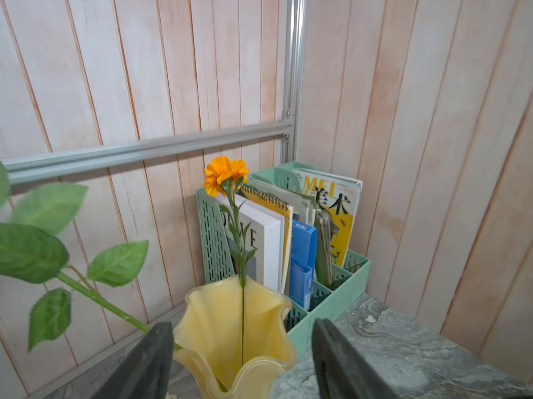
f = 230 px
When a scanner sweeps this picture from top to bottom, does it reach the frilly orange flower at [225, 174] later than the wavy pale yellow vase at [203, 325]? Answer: no
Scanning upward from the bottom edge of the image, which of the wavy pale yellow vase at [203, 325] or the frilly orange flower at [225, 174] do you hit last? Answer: the frilly orange flower
